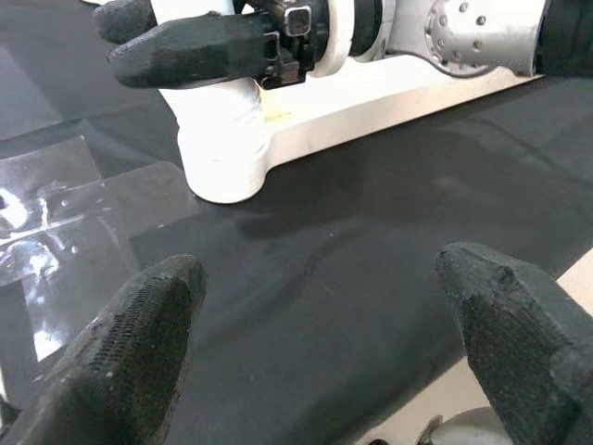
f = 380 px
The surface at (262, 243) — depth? Roughly 25.5 cm.
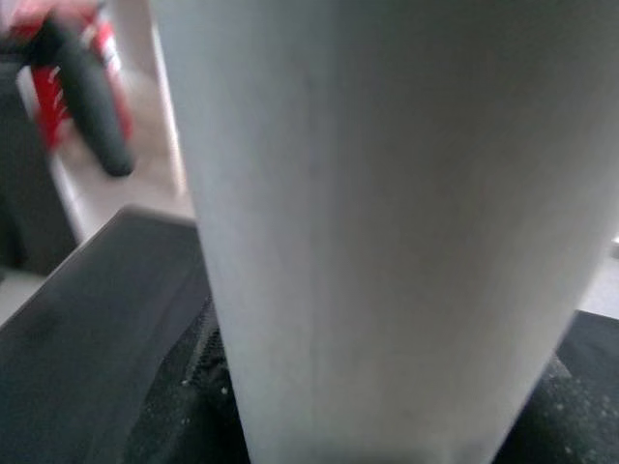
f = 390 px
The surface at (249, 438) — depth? Roughly 6.4 cm.
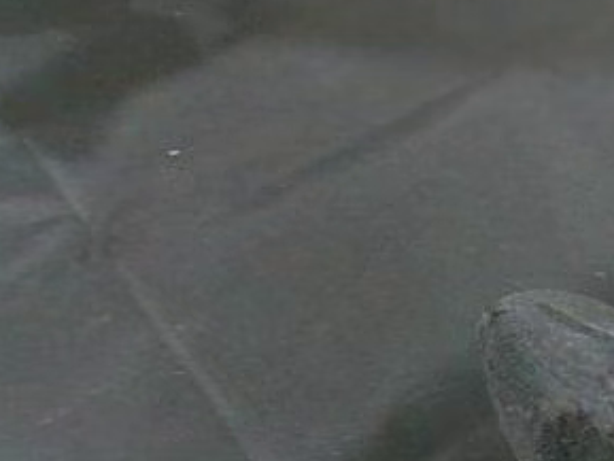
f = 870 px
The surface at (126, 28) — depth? Roughly 23.3 cm.
